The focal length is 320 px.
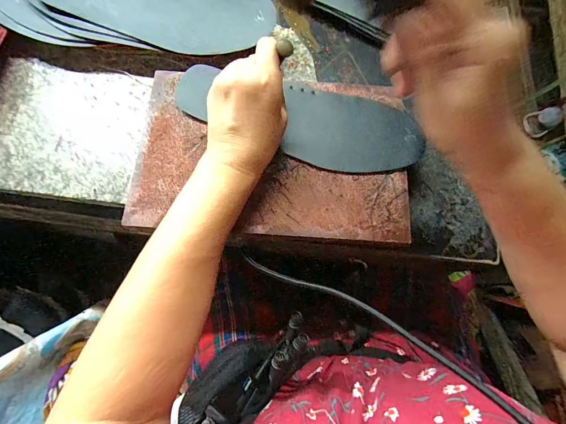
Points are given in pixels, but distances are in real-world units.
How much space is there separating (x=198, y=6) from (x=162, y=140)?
164 mm

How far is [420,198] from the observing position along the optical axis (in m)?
0.363

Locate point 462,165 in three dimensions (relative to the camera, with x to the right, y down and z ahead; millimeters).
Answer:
(120, -31, 211)

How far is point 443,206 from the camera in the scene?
1.190ft

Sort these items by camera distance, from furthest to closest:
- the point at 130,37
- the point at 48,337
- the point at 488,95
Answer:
the point at 48,337 > the point at 130,37 > the point at 488,95

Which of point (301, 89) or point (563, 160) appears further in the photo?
point (563, 160)

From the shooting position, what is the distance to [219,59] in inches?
14.23

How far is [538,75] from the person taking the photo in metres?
1.019

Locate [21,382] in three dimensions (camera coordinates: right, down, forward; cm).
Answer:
(-32.8, 21.4, 39.9)

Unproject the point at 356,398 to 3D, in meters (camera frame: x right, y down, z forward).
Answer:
(0.060, 0.154, 0.261)

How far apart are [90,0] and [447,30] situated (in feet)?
1.238

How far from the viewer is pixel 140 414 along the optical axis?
0.214m

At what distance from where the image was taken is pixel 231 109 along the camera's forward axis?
0.862 ft

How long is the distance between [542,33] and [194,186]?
1.238m

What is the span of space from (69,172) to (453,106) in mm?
365

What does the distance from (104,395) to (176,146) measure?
225 mm

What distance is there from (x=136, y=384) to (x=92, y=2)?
1.287 ft

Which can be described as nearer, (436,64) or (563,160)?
(436,64)

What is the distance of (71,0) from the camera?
1.141 feet

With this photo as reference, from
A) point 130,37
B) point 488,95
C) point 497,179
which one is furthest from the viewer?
point 130,37

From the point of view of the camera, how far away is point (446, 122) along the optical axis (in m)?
0.196

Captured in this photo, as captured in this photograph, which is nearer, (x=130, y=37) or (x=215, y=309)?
(x=130, y=37)

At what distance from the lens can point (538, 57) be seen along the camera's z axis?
3.285ft
